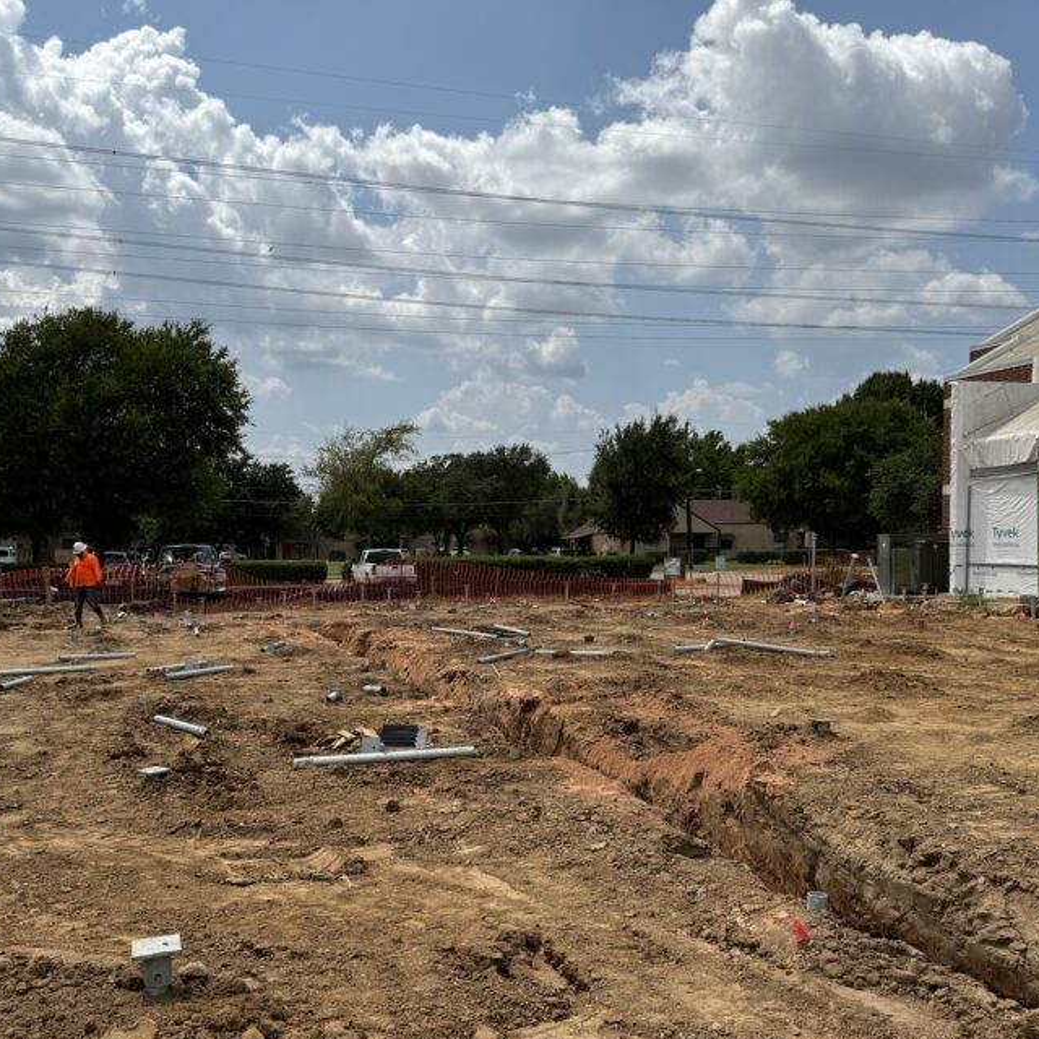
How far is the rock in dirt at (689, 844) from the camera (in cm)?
670.3
